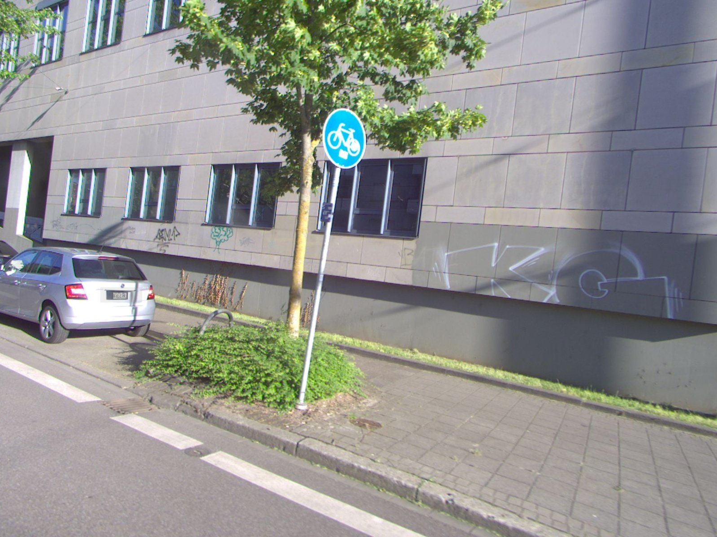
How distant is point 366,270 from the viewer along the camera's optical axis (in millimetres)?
9779

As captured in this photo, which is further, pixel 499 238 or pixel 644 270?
pixel 499 238

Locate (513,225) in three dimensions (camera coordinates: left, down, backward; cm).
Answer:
(-286, -76, -835)

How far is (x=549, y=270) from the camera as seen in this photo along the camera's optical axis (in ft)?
26.3

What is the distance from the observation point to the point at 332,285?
10394mm

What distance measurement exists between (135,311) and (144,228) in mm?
7365

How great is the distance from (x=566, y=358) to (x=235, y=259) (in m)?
8.12

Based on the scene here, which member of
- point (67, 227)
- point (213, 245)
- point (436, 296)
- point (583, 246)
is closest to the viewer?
point (583, 246)

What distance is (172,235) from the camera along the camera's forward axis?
42.9 feet

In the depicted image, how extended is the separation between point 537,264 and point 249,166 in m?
7.66

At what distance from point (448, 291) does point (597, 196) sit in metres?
3.04

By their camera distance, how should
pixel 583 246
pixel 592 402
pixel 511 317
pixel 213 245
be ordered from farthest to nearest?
pixel 213 245 > pixel 511 317 > pixel 583 246 > pixel 592 402

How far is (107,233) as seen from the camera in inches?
578

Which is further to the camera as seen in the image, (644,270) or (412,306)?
(412,306)

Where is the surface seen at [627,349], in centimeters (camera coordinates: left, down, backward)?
(-445, 129, -750)

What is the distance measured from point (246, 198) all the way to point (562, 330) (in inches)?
390

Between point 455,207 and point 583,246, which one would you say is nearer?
point 583,246

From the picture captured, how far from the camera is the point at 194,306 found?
11500mm

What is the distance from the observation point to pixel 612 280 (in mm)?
7538

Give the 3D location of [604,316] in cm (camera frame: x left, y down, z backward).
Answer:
(-417, 79, -770)

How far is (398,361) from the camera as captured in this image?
25.7 ft

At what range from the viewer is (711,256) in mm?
6951

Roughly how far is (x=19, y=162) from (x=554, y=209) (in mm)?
21129
